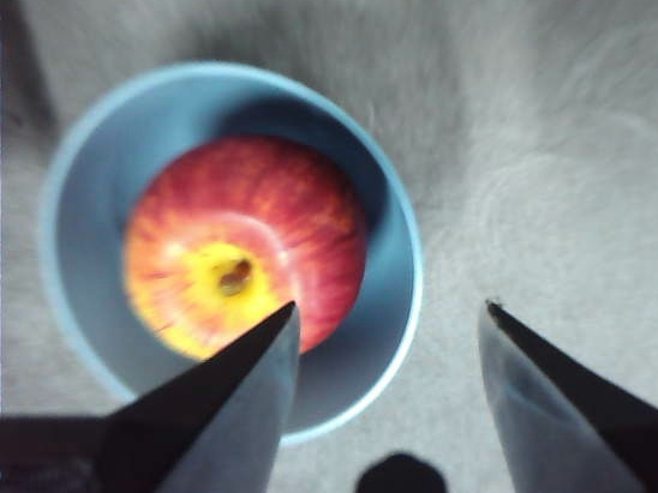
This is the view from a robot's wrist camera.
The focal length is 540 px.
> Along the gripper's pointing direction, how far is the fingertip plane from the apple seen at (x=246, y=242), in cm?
3.1 cm
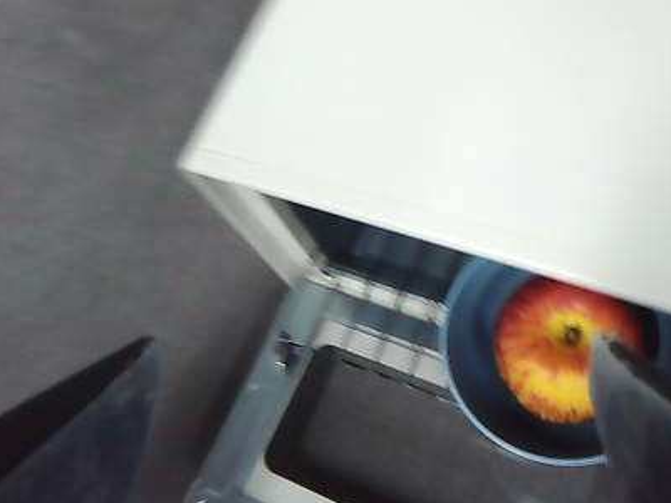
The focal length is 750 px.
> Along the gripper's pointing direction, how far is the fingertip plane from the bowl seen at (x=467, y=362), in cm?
21.4 cm
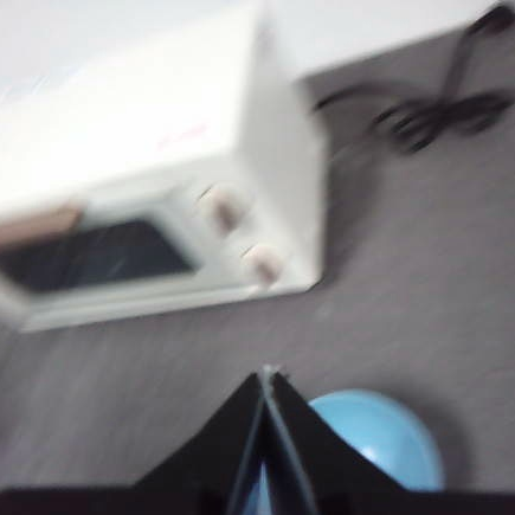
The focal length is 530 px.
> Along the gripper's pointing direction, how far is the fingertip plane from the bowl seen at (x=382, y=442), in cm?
20.6 cm
